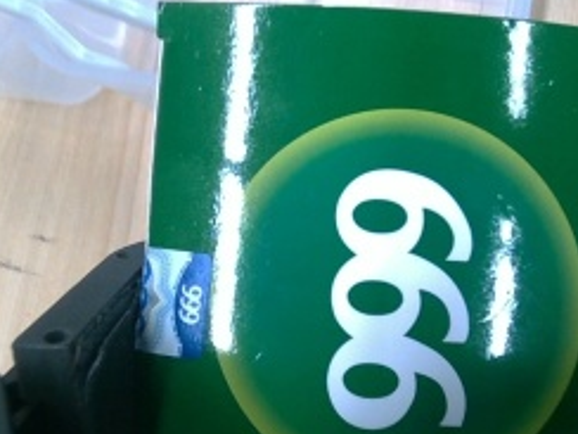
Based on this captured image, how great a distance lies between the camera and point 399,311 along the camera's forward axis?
0.07 metres

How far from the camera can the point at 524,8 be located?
0.27m

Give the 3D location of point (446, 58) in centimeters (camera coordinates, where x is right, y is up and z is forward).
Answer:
(2.3, 2.3, 7.5)

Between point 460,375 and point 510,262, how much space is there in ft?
0.06

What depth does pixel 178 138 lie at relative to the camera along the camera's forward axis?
0.260 feet

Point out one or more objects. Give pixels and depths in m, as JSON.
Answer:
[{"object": "green box", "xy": [396, 262], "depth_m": 0.074}]

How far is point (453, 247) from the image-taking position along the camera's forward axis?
0.07 m

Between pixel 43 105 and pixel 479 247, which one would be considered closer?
pixel 479 247

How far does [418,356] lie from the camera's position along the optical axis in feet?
0.24

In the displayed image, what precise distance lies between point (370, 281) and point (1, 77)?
0.32 metres

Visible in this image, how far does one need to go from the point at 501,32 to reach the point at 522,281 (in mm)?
37

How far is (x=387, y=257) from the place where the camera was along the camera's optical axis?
74 millimetres

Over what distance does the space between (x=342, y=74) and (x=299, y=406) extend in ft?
0.16

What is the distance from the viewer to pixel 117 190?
11.92 inches

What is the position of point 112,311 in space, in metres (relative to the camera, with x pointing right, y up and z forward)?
(-0.025, -0.013, 0.074)

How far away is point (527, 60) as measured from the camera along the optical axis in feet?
0.24

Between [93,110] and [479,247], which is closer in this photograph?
[479,247]
